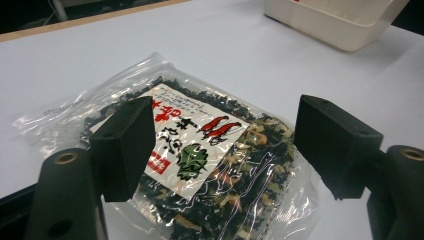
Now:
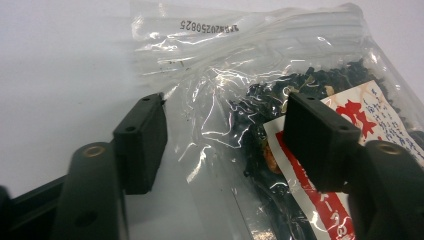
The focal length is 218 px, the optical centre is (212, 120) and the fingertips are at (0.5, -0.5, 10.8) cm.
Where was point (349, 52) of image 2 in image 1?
[152, 77]
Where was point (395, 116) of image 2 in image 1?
[177, 92]
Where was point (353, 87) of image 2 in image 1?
[146, 92]
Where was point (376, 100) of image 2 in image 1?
[163, 91]
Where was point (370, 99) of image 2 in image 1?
[159, 92]
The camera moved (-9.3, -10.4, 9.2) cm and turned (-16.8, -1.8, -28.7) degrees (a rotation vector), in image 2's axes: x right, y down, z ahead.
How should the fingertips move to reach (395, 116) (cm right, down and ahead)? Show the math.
Match in image 1: (177, 92)
Lens distortion: small
Corrected for the turn = (177, 92) rotated by (16.8, 1.8, 28.7) degrees = (217, 12)
Parallax in x = 217 - 395 = -178 px
Pixels from centre = 217 - 212 = 5 px
Depth = (focal length * move right - pixels from centre * move ahead) / parallax = (218 * (-9.3) - 5 * 9.2) / (-178) = (-2027.4 - 46) / (-178) = -2073.4 / (-178) = 11.6 cm
Right of the camera ~ 9.9 cm
Down from the camera ~ -0.2 cm
Offset = (right, down, depth) - fingertips = (9.9, -0.2, 11.6) - (0.5, -0.5, 10.8) = (9.4, 0.3, 0.8) cm
If I closed now, would that point be between the fingertips? no
